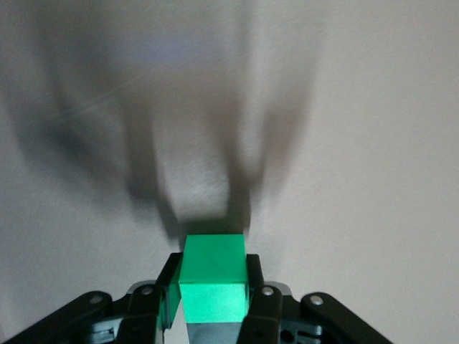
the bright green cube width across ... 3 cm
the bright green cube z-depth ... 13 cm
